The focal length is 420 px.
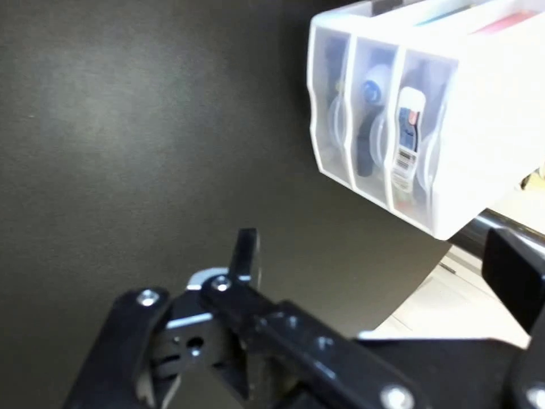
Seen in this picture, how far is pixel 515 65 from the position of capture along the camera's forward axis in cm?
32.5

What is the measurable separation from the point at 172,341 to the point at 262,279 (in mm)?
417

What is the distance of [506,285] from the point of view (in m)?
0.14

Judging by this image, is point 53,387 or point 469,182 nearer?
point 469,182

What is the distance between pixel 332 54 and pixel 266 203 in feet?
0.57

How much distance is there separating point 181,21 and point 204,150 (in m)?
0.11

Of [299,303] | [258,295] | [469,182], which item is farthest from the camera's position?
[299,303]

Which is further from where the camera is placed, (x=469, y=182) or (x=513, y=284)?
(x=469, y=182)

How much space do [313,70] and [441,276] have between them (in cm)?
202.8

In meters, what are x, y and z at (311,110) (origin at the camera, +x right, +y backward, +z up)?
(0.042, -0.444, 0.100)

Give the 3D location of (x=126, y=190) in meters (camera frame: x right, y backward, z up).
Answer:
(-0.124, -0.363, 0.012)

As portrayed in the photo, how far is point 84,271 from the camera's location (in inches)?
14.72

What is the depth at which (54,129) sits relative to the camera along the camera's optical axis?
30.9cm

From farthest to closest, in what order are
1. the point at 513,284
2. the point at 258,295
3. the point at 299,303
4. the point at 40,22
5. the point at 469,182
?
the point at 299,303
the point at 469,182
the point at 40,22
the point at 513,284
the point at 258,295

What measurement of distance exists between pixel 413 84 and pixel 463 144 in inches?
2.50

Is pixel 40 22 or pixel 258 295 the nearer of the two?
pixel 258 295

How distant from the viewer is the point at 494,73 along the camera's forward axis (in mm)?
310

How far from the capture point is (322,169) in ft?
1.61

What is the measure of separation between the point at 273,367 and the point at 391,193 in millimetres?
329

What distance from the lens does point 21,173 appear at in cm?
31.0

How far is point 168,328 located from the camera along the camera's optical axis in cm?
10.9

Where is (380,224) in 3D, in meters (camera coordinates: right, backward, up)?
(0.167, -0.638, -0.031)

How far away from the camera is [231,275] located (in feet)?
0.40
